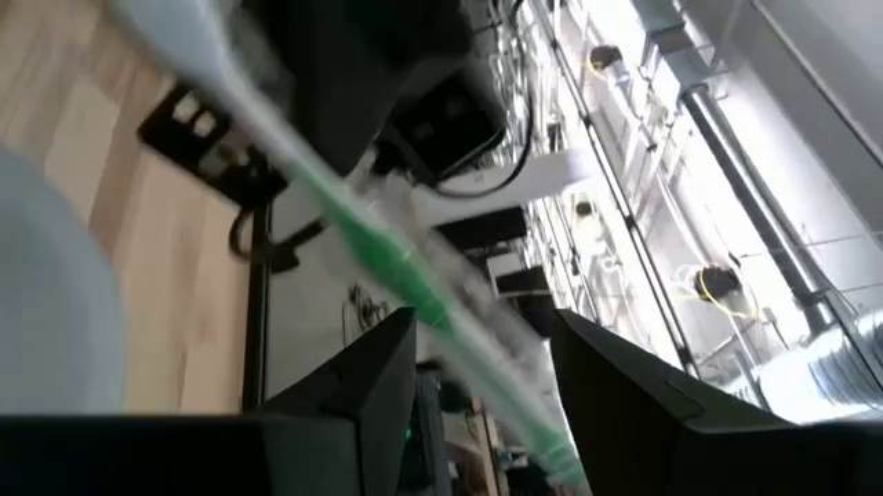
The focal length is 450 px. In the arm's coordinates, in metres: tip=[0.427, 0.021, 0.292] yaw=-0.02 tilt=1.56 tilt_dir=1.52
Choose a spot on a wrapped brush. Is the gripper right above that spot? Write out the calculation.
Wrapped brush: at (415, 298)
Going straight down, the gripper lands at: (127, 412)
Gap right in the image ≈ -0.008 m (as if seen from straight overhead; perspective puts the point's pixel right of the landing spot)
Gap up in the image ≈ 0.008 m
Image right, in the arm's axes = (cos(yaw), sin(yaw)) = (cos(-0.02), sin(-0.02)) = (1.000, -0.020)
Image up, in the arm's axes = (-sin(yaw), cos(yaw)) = (0.020, 1.000)
Move = gap right × image right + gap up × image up = -0.008 × (1.000, -0.020) + 0.008 × (0.020, 1.000) = (-0.008, 0.008) m
Goal = tip + move = (0.427, 0.021) + (-0.008, 0.008) = (0.419, 0.029) m
Length of the move = √((-0.008)² + 0.008²) = 0.011 m
Lined up (within 0.02 m)? 0.011 < 0.02, so yes
